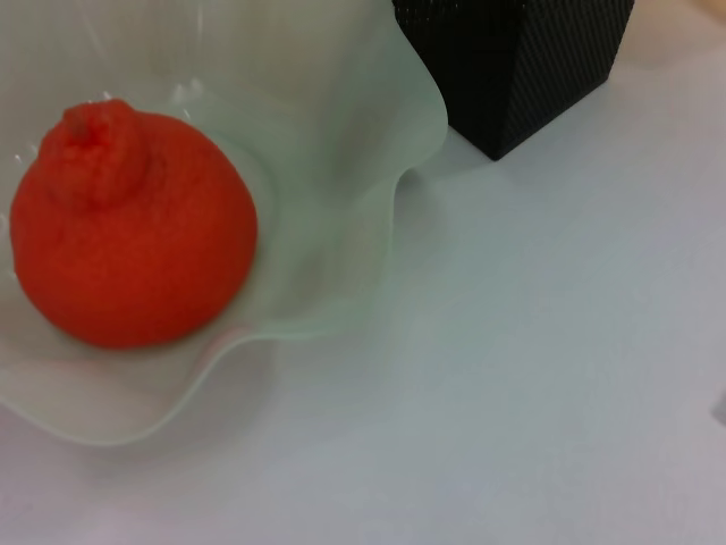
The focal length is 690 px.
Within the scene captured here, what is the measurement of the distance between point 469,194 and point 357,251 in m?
0.082

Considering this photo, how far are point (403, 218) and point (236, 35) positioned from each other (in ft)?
0.359

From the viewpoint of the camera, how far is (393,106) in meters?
0.256

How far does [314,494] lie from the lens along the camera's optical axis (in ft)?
0.753

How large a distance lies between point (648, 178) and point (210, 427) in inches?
7.98

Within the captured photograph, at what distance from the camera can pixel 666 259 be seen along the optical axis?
10.68 inches

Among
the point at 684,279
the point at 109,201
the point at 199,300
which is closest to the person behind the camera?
the point at 109,201

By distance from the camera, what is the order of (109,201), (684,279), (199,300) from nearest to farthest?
(109,201) → (199,300) → (684,279)

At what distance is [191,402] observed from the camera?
0.248 metres

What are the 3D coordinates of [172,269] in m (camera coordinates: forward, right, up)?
(0.219, -0.058, 0.002)

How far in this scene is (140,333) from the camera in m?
0.231

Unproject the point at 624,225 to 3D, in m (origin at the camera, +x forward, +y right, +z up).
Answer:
(0.280, 0.108, 0.020)

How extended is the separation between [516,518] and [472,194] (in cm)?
13.1

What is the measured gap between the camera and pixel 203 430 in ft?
0.794

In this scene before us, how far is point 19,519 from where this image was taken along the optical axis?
0.229m

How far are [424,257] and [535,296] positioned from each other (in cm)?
4.5

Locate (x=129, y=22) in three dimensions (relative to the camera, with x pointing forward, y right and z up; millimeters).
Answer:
(300, -97, 109)

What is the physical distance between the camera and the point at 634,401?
0.793 feet

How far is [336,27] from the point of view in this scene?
0.920ft

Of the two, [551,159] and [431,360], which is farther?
[551,159]

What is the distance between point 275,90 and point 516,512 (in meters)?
0.199

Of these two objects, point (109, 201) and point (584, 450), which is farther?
point (584, 450)
